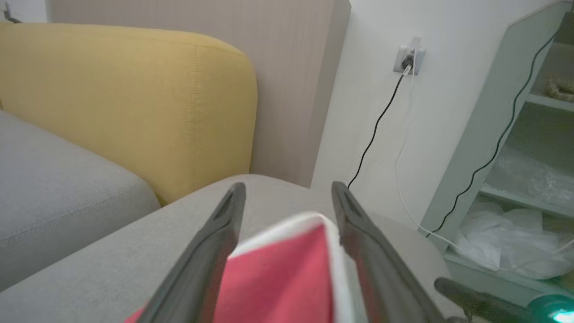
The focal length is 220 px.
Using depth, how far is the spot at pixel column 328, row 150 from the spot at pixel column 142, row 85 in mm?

738

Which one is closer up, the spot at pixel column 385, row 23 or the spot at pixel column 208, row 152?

spot at pixel column 208, row 152

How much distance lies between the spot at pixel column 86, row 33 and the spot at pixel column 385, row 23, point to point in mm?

932

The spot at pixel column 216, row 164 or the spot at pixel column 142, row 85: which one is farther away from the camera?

spot at pixel column 216, row 164

